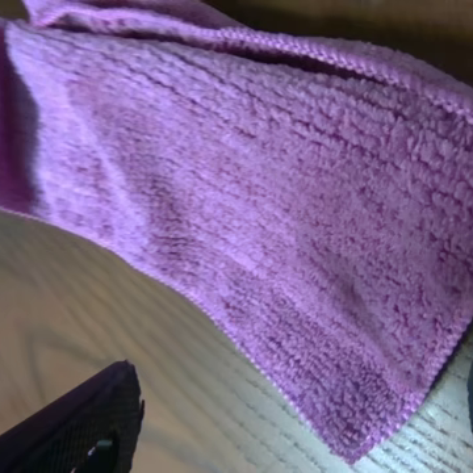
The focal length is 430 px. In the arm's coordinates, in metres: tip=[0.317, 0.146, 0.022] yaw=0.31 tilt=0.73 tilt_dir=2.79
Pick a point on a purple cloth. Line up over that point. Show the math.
Purple cloth: pixel (293, 172)
Going straight down, the gripper lands at: (354, 359)
Offset right in the picture ≈ -0.005 m
Offset up in the picture ≈ 0.050 m
Picture right, in the arm's axes = (cos(yaw), sin(yaw)) = (cos(0.31), sin(0.31)) = (0.952, 0.305)
Picture up, in the arm's axes = (-sin(yaw), cos(yaw)) = (-0.305, 0.952)
Move = offset right * picture right + offset up * picture up = -0.005 * (0.952, 0.305) + 0.050 * (-0.305, 0.952) = (-0.020, 0.046) m
Goal = tip + move = (0.317, 0.146) + (-0.020, 0.046) = (0.297, 0.192) m
Length of the move = sqrt((-0.020)^2 + 0.046^2) = 0.050 m
Lined up before moving (within 0.02 m)? 0.050 >= 0.02, so no
